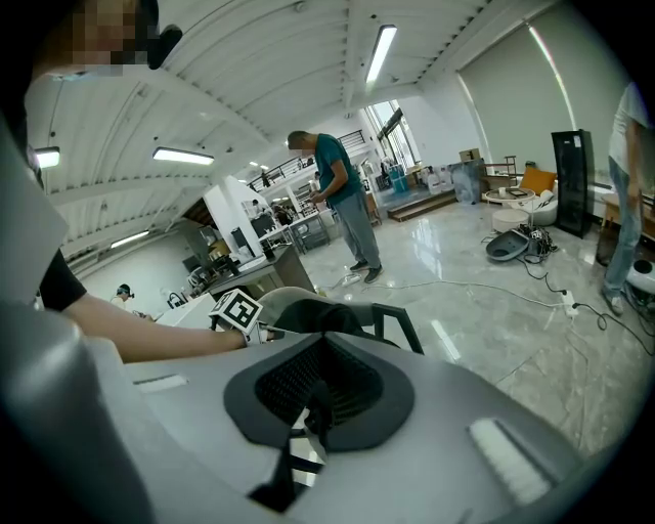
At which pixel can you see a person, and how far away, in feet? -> (342, 193), 4.2 feet
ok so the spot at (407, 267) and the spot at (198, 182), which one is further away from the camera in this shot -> I'd go with the spot at (198, 182).
